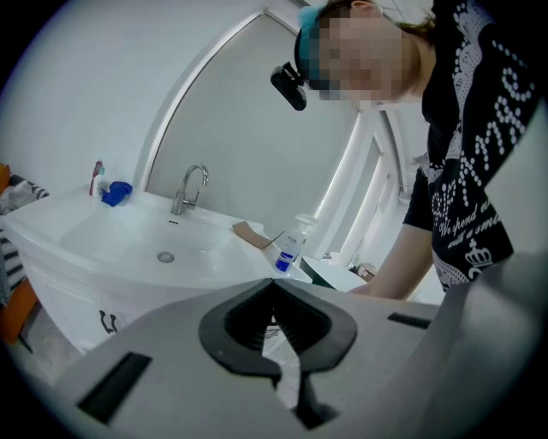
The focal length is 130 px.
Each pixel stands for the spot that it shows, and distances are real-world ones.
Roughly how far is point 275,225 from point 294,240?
30.54 inches

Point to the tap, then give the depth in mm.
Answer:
[178, 203], 519 mm

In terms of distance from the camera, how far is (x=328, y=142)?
1.192m

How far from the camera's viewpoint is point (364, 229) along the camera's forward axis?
2012 millimetres

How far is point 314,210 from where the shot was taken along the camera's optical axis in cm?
145.9

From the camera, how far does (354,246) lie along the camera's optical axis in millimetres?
2074

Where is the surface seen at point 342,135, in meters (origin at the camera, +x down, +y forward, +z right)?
(-0.942, 1.256, 0.802)

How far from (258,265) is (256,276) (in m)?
0.079

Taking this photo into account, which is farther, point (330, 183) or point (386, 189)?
point (386, 189)

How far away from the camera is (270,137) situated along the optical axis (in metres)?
0.885

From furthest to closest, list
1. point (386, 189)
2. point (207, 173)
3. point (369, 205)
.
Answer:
point (386, 189) > point (369, 205) > point (207, 173)

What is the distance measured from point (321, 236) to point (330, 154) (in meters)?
0.921

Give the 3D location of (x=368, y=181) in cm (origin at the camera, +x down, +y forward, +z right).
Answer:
(-62.5, 193.8, 168.7)

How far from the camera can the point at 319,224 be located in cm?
147.3

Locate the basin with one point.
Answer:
(128, 244)

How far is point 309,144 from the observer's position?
3.565ft

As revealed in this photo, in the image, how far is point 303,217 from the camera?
466 mm

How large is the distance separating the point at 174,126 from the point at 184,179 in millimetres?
412

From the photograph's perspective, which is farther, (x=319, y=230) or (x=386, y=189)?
(x=386, y=189)
